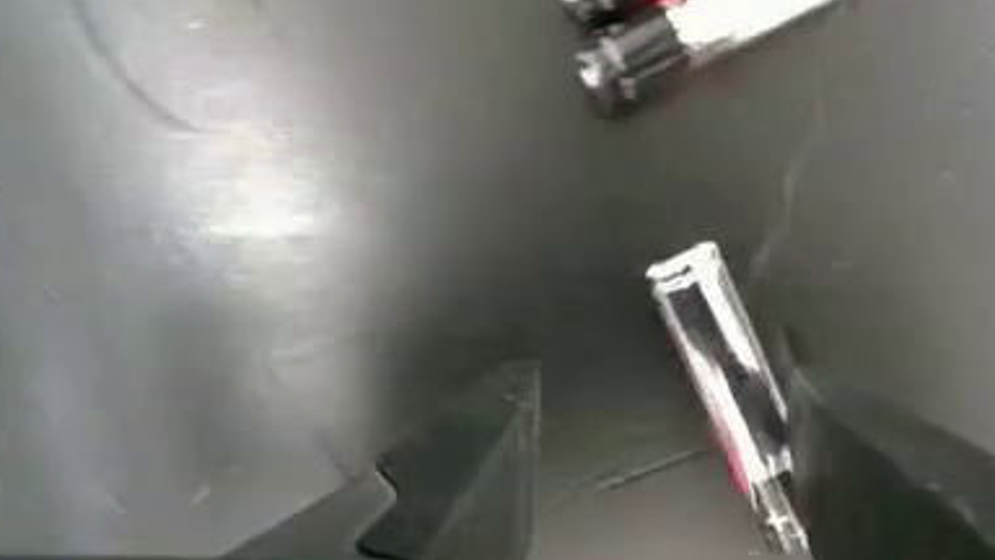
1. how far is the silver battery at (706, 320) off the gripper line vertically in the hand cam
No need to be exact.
up by 7mm
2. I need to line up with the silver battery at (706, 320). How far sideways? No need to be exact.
right by 6mm
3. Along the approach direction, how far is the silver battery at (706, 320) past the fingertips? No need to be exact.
approximately 14mm
